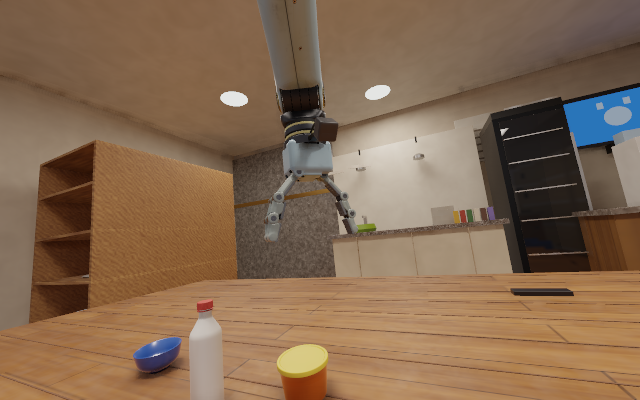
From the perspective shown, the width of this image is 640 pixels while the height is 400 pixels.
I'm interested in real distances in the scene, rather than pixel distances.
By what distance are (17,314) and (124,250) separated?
178.9 centimetres

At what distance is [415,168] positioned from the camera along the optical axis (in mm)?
4634

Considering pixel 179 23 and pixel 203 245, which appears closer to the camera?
pixel 179 23

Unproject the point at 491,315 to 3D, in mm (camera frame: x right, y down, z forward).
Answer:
(559, 376, 791)

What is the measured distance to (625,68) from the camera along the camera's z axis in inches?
146.28

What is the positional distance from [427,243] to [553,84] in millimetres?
3538

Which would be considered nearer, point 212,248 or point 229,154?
point 212,248

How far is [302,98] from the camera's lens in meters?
0.367

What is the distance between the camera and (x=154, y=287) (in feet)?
9.381

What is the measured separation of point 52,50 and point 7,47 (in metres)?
0.412

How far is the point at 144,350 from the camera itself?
66.9 cm

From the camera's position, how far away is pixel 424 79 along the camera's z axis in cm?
409.9

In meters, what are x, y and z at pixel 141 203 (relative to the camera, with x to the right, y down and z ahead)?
(-2.106, 0.041, 2.865)

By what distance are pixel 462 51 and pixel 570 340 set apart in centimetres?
410.4

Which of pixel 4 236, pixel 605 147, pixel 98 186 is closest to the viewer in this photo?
pixel 98 186

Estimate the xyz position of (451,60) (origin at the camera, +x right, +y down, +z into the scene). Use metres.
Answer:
(1.995, -2.117, 3.685)

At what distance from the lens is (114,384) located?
0.595 meters

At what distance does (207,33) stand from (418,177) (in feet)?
12.903

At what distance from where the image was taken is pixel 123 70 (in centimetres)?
324.0

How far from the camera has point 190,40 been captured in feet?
9.430

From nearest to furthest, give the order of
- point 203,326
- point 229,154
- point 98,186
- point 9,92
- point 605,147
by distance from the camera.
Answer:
1. point 203,326
2. point 98,186
3. point 9,92
4. point 605,147
5. point 229,154

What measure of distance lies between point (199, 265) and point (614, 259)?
4.914 m

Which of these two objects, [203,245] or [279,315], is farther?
[203,245]
